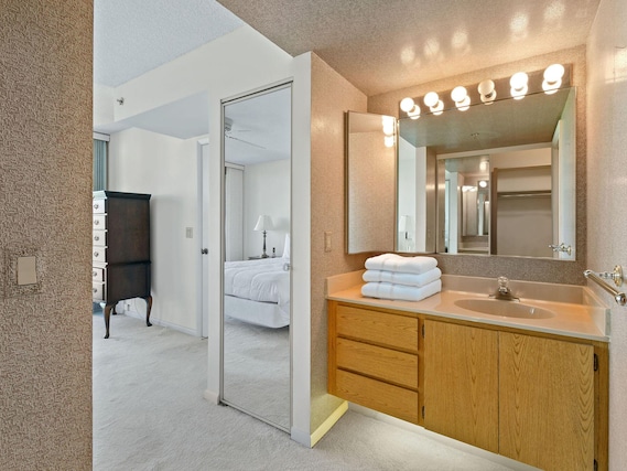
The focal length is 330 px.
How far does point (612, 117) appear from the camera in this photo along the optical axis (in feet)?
4.10

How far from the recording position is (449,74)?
215cm

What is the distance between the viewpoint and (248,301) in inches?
91.9

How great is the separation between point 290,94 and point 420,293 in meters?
1.43

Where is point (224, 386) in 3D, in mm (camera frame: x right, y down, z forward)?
(-641, 1084, 2346)

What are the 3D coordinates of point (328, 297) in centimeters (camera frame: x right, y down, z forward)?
(10, 38, 203)

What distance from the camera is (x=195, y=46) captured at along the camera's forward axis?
8.43 ft

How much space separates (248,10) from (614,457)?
7.76ft

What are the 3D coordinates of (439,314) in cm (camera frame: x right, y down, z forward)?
(64, 40, 167)

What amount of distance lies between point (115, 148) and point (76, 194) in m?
4.45

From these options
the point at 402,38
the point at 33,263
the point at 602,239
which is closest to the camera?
the point at 33,263

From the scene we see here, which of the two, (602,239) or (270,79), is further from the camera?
(270,79)

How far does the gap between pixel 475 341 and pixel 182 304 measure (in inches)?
130

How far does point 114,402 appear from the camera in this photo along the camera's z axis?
2347mm

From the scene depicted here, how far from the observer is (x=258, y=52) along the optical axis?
2.14 m

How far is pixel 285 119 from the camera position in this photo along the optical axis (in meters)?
2.07

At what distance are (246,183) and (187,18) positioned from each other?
1200 millimetres

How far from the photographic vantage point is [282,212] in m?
2.13

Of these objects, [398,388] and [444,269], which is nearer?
[398,388]

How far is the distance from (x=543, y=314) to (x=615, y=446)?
0.65 m

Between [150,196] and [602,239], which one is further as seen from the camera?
[150,196]

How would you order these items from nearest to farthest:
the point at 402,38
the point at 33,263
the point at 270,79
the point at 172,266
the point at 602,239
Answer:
the point at 33,263, the point at 602,239, the point at 402,38, the point at 270,79, the point at 172,266

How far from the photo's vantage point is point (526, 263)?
1.98 meters
